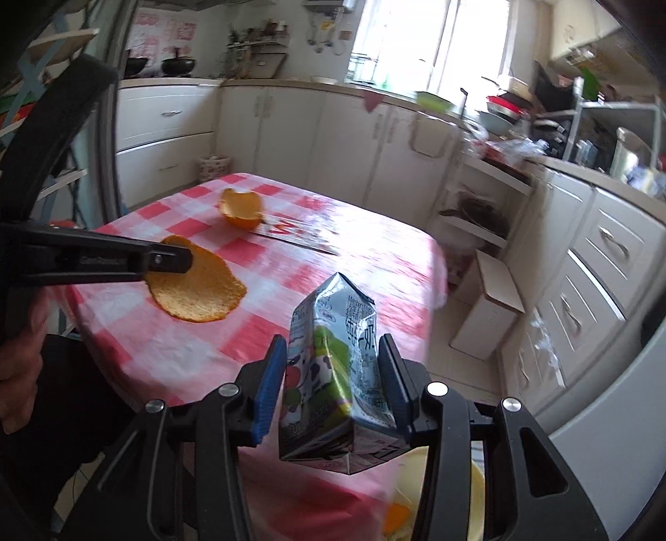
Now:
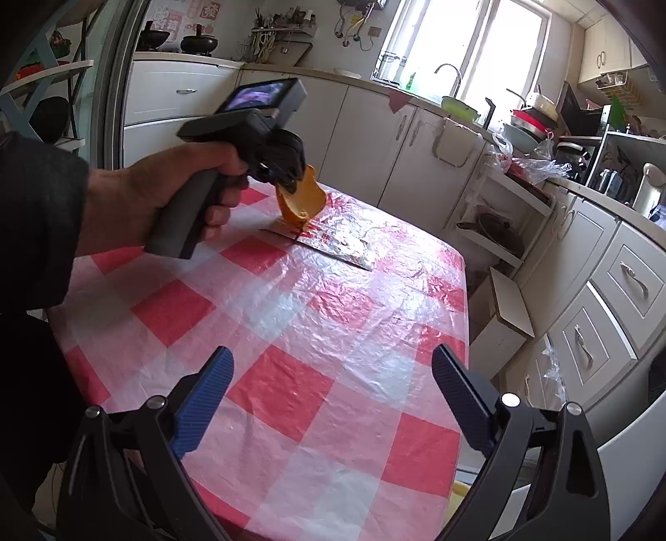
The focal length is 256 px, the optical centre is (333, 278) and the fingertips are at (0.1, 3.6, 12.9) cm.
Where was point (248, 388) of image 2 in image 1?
[236, 343]
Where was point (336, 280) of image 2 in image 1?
[308, 265]
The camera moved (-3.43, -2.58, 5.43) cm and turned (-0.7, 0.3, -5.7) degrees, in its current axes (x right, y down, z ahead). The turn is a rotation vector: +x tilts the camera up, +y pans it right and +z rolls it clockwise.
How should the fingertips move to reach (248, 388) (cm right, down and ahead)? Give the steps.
Same point in image 1: (236, 343)
Lens distortion: too large to triangulate
Depth ≈ 15.0 cm
Right of the camera ≈ -5.5 cm
Down from the camera ≈ 7.2 cm
Offset = (right, down, depth) − fingertips = (-5.5, 7.2, 15.0) − (0.1, 3.6, 12.9) = (-5.6, 3.6, 2.1) cm
Between the fingers? no
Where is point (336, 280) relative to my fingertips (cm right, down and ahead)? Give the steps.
Same point in image 1: (308, 265)
Lens distortion: small
Without the rotation = (308, 265) rotated by (0.7, -0.3, 5.7) degrees = (308, 259)
Parallax in x = 308 − 336 = -28 px
Pixels from centre = 308 − 333 = -25 px
Depth = (focal length × move right − pixels from centre × move ahead) ÷ parallax = (256 × (-3.43) − (-25) × 5.43) ÷ (-28) = (-878.08 − (-135.75)) ÷ (-28) = -742.33 ÷ (-28) = 26.5 cm
Right of the camera = (x − centre x) × depth ÷ focal length = (336 − 333) × 26.5 ÷ 256 = 0.3 cm
Down from the camera = (y − centre y) × depth ÷ focal length = (280 − 278) × 26.5 ÷ 256 = 0.2 cm
Offset = (right, down, depth) − fingertips = (0.3, 0.2, 26.5) − (0.1, 3.6, 12.9) = (0.2, -3.4, 13.6) cm
Between the fingers? no
